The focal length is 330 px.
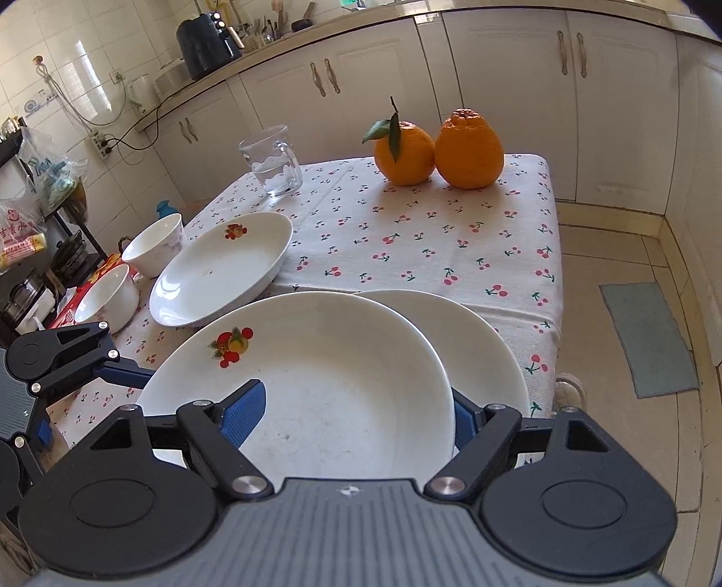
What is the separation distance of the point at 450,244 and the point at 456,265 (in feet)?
0.101

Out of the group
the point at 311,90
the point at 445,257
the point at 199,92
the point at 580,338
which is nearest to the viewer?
the point at 445,257

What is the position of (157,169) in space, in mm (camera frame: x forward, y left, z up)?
(1622, 1126, 827)

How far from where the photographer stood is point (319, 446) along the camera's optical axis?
0.142 metres

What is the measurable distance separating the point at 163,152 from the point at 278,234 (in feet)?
5.795

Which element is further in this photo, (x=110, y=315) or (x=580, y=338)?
(x=580, y=338)

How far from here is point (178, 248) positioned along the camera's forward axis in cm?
41.8

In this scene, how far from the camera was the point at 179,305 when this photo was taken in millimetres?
347

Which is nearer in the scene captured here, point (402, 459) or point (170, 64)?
point (402, 459)

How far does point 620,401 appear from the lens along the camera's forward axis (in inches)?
22.83

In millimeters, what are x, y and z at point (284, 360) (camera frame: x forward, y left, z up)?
(173, 34, -26)

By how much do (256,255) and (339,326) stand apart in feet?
0.814

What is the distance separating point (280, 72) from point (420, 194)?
1050mm

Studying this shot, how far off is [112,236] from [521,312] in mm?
1934

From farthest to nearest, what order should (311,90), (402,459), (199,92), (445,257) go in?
1. (199,92)
2. (311,90)
3. (445,257)
4. (402,459)

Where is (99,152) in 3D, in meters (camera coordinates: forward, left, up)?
(1.259, 1.316, 0.829)

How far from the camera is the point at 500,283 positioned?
0.246 metres

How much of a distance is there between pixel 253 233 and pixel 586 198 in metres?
1.105

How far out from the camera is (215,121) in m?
1.290

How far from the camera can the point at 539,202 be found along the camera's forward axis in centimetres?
29.9

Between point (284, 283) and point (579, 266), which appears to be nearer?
point (284, 283)

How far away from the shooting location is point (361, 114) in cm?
105.7

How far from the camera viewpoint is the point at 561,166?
873mm
